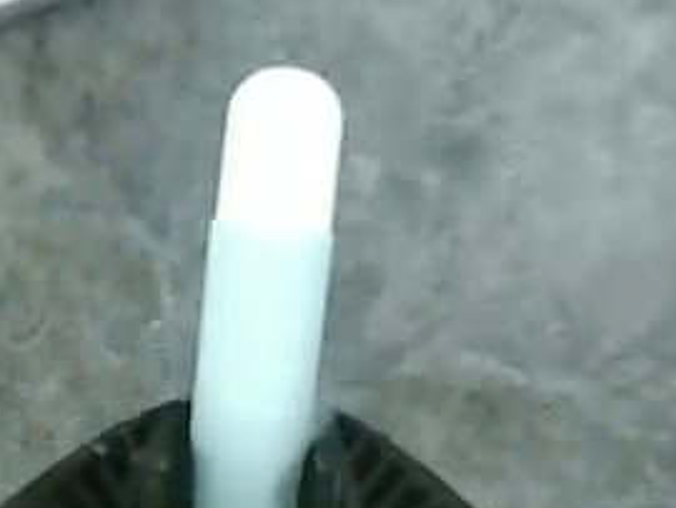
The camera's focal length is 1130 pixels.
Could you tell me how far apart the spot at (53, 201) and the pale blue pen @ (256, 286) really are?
2.1 inches

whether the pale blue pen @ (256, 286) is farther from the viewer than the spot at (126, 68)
no

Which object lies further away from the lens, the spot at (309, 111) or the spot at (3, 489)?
the spot at (3, 489)

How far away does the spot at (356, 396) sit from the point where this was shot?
6.7 inches

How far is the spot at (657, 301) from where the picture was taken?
6.7 inches

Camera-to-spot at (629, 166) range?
6.7 inches

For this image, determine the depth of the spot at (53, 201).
6.5 inches

